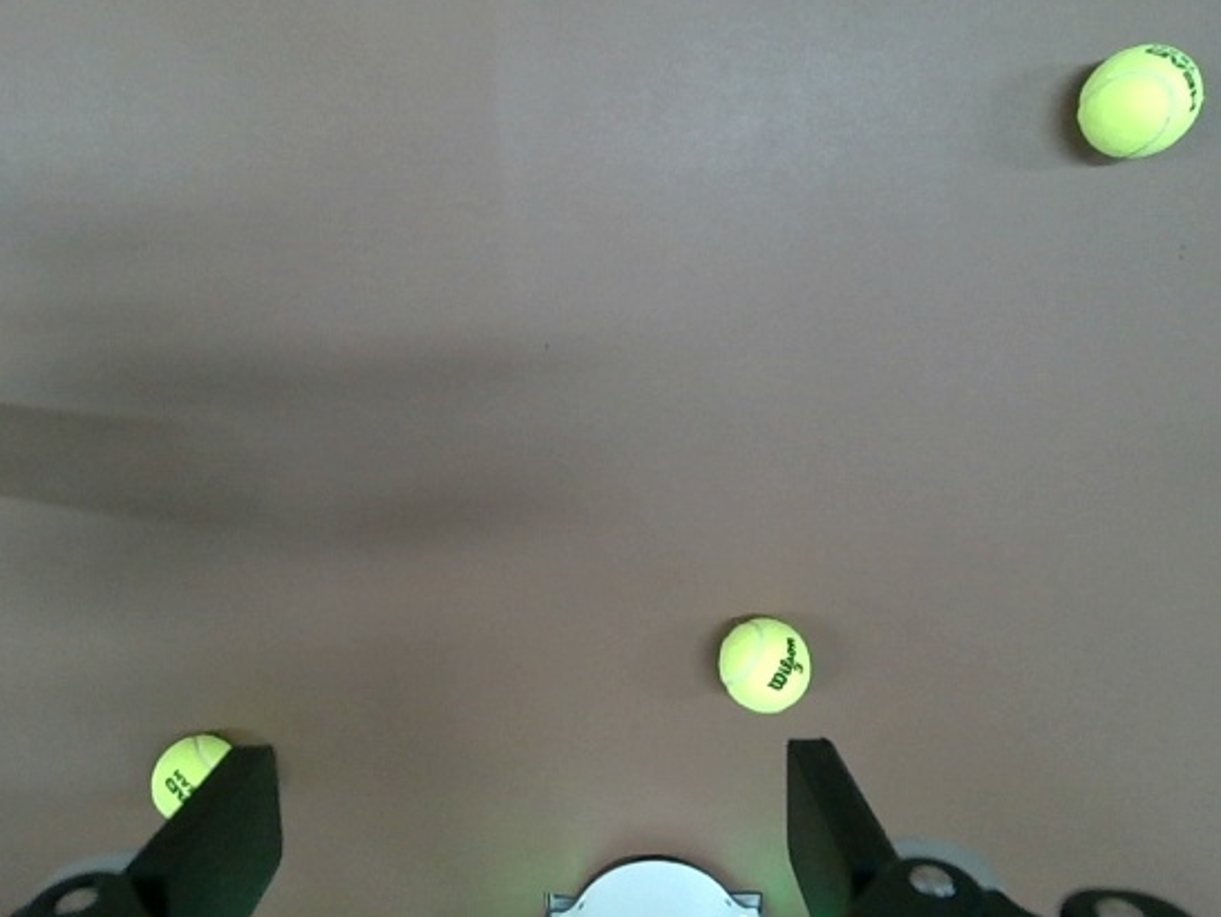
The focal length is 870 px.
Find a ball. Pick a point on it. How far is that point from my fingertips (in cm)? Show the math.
Where the fingertips would meet: at (534, 754), depth ≈ 16.4 cm
Ball: at (1139, 101), depth ≈ 52.5 cm
Forward = object depth - fingertip depth = 52.5 - 16.4 = 36.1 cm
Right of the fingertips ≈ 34.7 cm
Down from the fingertips ≈ -26.7 cm
Straight-line distance = sqrt(forward^2 + right^2 + down^2) = sqrt(36.1^2 + 34.7^2 + (-26.7)^2) = 56.7 cm
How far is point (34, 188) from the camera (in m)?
0.61
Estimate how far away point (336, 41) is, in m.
0.58
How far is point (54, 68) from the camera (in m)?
0.59
